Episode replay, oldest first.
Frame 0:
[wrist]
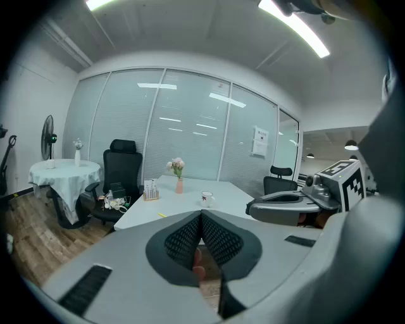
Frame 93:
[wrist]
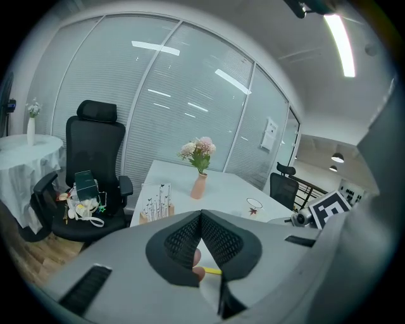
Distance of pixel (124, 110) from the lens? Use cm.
Roughly 65 cm.
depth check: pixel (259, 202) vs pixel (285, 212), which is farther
Pixel (285, 212).
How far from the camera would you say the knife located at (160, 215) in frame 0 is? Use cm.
Roughly 45 cm.
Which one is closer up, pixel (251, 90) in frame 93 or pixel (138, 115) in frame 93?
Pixel (138, 115) in frame 93.
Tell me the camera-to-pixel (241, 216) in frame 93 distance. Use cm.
Roughly 39 cm.
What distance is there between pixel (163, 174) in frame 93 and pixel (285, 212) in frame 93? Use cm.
Roughly 90 cm.
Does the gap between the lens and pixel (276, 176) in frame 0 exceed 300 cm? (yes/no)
No.
